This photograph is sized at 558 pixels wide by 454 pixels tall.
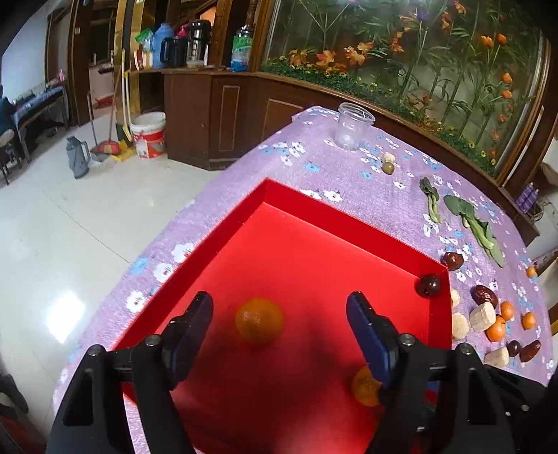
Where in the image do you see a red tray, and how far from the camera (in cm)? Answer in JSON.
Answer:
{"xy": [339, 213], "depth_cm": 22.3}

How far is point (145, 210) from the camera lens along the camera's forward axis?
1.180m

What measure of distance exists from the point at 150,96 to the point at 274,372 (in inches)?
83.58

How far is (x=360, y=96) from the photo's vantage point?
106.6 centimetres

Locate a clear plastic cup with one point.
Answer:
[354,125]

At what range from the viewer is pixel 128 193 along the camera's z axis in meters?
1.247

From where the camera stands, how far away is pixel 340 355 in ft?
0.486

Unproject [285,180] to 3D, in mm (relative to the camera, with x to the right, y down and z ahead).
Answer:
(9, -63, 295)

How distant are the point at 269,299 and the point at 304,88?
4.161ft

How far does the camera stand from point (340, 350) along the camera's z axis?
0.151 meters

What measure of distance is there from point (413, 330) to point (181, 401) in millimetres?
210

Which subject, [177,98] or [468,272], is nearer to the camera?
[468,272]

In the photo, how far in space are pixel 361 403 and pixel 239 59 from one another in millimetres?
1500

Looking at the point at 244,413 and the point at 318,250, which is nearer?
the point at 244,413

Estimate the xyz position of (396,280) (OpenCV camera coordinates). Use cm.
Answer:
(12.7, 5.7, 21.1)

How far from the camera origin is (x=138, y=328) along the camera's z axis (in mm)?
112

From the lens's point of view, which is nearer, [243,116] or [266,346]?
[266,346]

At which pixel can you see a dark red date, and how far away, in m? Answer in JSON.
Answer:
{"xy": [430, 285], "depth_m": 0.190}

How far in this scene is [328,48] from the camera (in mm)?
932

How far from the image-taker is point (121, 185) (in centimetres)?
129.0
